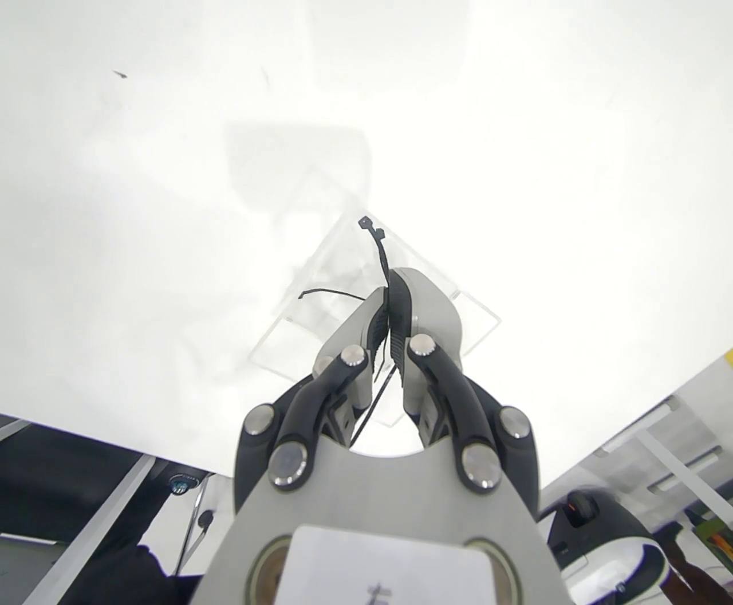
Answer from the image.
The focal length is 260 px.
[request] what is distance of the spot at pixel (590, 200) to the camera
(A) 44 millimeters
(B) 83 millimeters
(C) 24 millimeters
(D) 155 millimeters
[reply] (D)
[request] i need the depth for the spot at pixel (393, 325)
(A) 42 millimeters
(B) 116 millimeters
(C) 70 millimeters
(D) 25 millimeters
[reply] (B)
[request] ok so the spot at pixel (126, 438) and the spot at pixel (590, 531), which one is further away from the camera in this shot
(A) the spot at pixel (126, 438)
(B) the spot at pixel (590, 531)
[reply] (B)
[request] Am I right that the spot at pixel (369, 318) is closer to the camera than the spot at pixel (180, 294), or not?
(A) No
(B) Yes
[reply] (B)
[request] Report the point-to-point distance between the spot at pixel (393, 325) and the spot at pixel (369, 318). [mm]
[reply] 15 millimeters
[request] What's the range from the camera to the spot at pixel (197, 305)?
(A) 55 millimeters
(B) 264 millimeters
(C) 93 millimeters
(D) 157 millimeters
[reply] (D)
